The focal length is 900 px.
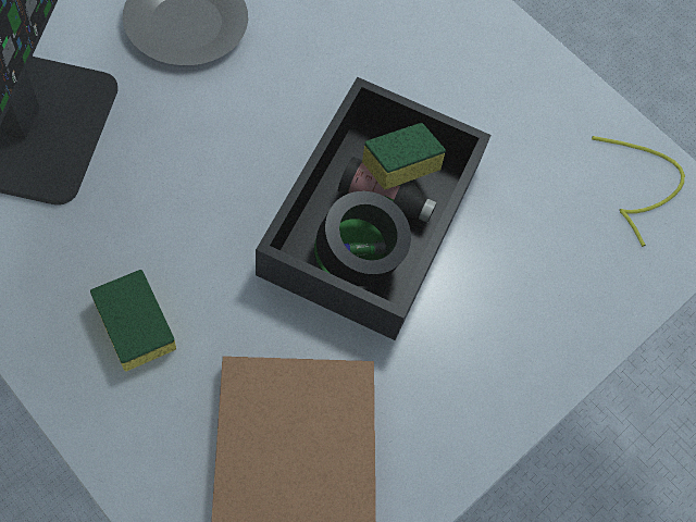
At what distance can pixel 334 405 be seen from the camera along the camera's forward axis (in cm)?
107.2

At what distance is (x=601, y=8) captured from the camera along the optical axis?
7.971 feet

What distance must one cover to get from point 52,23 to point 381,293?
63.3 centimetres

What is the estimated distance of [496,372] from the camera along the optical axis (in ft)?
3.749

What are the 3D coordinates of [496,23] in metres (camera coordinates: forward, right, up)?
(1.399, 0.231, 0.370)

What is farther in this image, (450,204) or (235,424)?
(450,204)

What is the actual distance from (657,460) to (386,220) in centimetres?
105.5

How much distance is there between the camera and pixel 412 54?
1356 mm

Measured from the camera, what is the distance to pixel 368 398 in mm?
1080

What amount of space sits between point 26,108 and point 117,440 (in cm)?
46.4

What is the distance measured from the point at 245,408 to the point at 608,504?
1.062 metres

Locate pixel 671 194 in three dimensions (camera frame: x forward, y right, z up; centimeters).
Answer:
(128.3, 46.2, 9.5)

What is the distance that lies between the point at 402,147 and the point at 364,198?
9.1cm

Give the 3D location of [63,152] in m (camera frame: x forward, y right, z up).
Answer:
(1.214, -0.384, 0.146)

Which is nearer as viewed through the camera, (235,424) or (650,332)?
(235,424)

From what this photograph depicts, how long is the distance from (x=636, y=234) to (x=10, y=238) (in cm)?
84.1

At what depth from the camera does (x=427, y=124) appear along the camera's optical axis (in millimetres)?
1233

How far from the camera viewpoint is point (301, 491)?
3.360 feet

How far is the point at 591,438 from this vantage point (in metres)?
1.891

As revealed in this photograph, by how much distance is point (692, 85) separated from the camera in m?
2.340

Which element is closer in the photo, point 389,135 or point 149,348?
point 149,348
